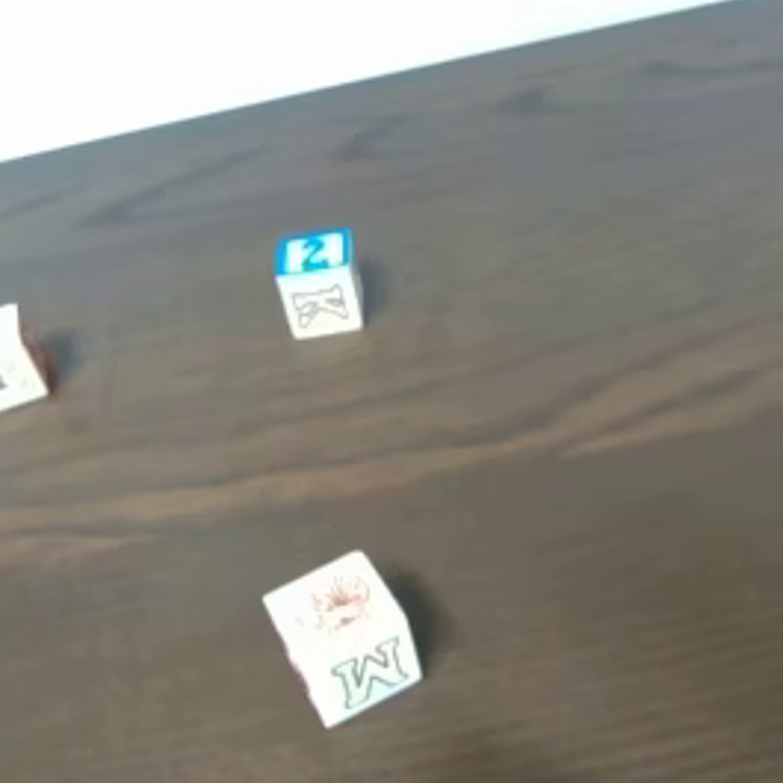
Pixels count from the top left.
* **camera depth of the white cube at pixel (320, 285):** 37.3cm.
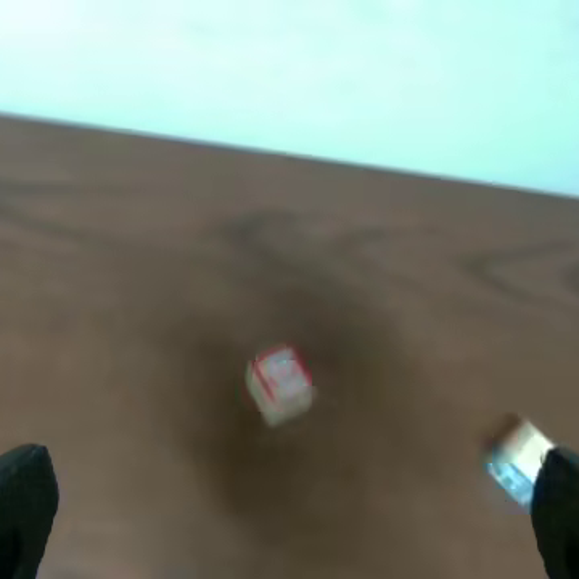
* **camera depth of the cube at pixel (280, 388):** 32.4cm.
